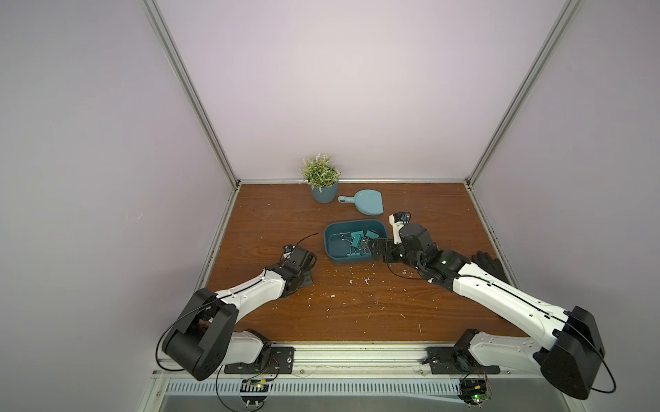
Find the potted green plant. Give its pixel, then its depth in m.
(319, 171), 1.029 m
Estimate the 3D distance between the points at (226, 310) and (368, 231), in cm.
66.7
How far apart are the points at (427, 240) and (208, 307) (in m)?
0.485
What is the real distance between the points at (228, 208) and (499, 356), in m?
1.148
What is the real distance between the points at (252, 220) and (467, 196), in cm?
100.1
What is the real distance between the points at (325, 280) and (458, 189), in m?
0.776
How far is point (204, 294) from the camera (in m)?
0.465
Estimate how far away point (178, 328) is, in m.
0.440
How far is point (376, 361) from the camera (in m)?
0.762
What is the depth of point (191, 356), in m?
0.419
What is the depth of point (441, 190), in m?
1.205
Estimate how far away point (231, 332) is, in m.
0.455
